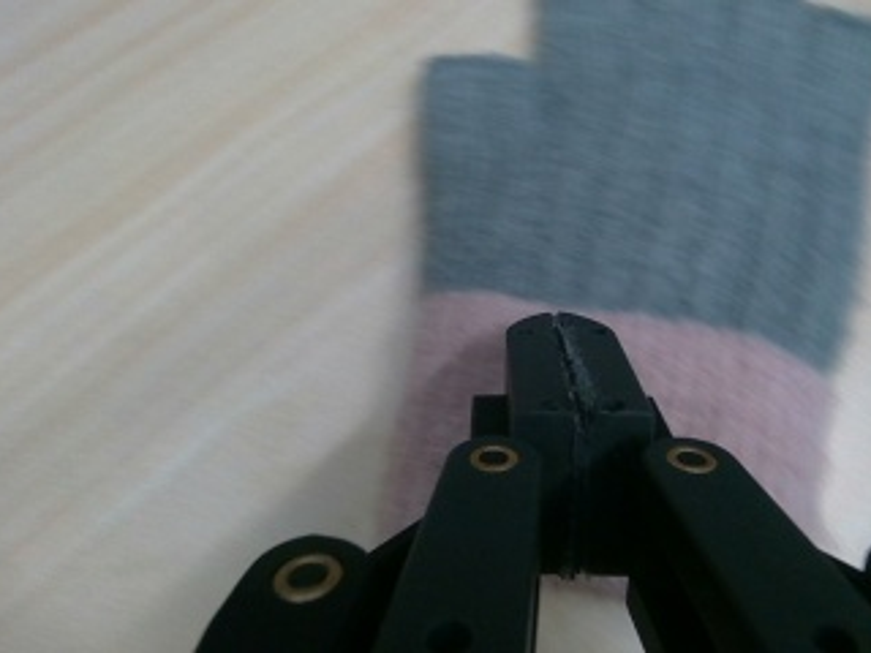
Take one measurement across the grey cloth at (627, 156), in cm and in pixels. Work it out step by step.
True size ≈ 11.2 cm
Endpoints: (425, 125), (863, 194)
Apparent size = sqrt((863 - 425)^2 + (194 - 125)^2) = 443 px
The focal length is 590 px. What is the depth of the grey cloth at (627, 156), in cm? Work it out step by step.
Distance = focal length * true size / apparent size = 590 * 11.2 / 443 = 14.9 cm
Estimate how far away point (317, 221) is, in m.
0.137
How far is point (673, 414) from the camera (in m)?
0.127
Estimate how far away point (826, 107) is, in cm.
15.6
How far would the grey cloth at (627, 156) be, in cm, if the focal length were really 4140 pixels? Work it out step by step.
Distance = focal length * true size / apparent size = 4140 * 11.2 / 443 = 104.7 cm
